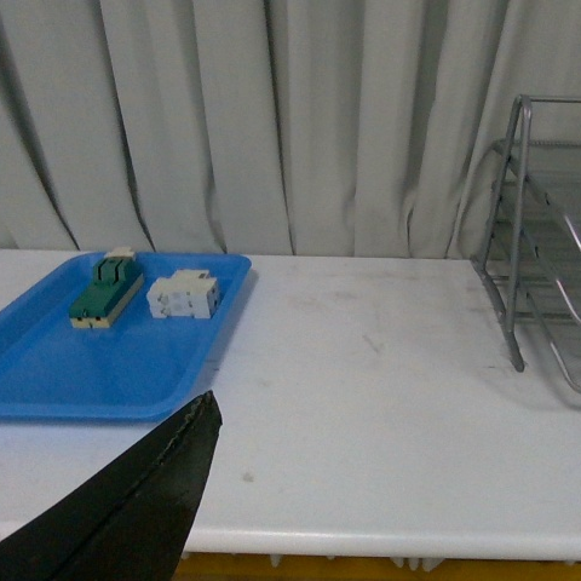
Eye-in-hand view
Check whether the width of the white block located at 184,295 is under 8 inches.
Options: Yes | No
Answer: Yes
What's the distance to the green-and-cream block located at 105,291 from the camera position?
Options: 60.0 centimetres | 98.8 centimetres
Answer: 60.0 centimetres
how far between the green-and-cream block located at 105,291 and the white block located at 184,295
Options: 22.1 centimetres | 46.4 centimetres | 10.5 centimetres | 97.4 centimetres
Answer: 10.5 centimetres
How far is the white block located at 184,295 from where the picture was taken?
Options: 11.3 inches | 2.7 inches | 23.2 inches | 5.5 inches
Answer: 23.2 inches
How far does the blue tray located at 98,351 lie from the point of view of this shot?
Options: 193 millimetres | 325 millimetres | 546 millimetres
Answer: 546 millimetres
